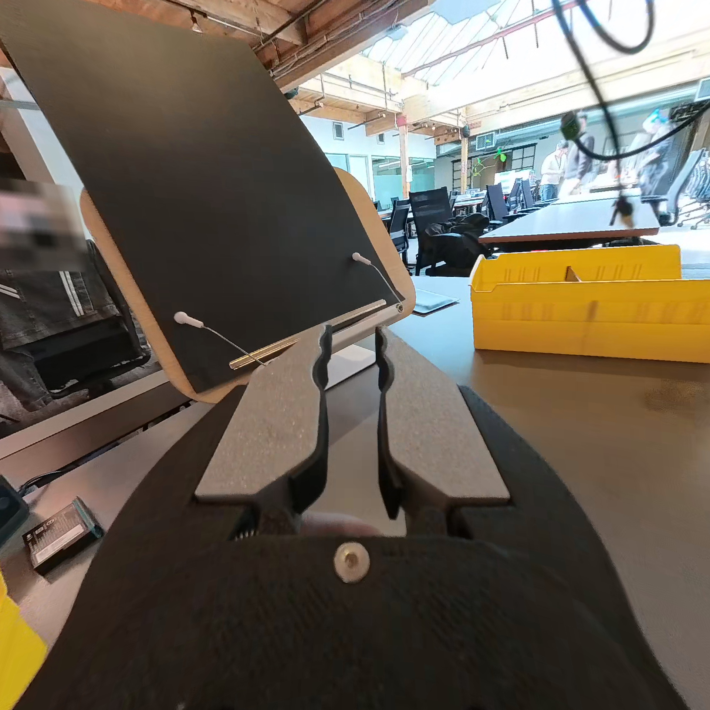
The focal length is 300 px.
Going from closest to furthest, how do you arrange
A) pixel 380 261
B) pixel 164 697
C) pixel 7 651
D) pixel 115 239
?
pixel 164 697
pixel 7 651
pixel 115 239
pixel 380 261

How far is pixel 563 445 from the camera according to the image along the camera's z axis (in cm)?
26.9

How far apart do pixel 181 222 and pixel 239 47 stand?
1.130 ft

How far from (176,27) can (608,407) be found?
68.1 centimetres

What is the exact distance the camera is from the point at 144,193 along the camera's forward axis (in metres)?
0.275

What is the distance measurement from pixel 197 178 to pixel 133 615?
1.212 feet

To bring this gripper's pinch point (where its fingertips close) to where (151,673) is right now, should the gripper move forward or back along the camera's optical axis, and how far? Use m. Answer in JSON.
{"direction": "back", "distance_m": 0.114}

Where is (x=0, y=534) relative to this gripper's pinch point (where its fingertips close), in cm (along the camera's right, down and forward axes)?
(-29.7, 16.6, 9.8)

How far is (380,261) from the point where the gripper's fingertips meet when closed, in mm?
296

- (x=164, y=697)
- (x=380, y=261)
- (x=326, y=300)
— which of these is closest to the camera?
(x=164, y=697)

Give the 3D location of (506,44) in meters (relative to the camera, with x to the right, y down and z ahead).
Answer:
(2.484, -5.105, 4.898)

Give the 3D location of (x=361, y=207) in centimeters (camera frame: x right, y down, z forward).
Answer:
(0.9, -21.4, 43.2)

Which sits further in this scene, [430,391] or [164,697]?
[430,391]

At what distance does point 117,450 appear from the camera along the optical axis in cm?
34.5

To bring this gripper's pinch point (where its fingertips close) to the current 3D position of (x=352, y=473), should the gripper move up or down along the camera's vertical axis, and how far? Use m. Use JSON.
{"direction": "down", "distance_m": 0.123}

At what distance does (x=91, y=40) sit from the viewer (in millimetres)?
307

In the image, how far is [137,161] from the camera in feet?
0.925

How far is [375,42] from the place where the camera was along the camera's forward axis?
12.920 feet

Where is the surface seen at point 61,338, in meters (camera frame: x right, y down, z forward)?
(-1.351, -0.077, 1.369)

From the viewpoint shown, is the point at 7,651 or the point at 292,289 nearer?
the point at 7,651

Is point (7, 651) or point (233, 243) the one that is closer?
point (7, 651)

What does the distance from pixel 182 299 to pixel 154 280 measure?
26 millimetres

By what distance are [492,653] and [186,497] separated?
0.060 metres

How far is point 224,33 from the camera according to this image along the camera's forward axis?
4.271 m

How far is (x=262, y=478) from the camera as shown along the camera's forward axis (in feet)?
0.220

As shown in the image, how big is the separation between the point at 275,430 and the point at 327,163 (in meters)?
0.446

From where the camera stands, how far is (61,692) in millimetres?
40
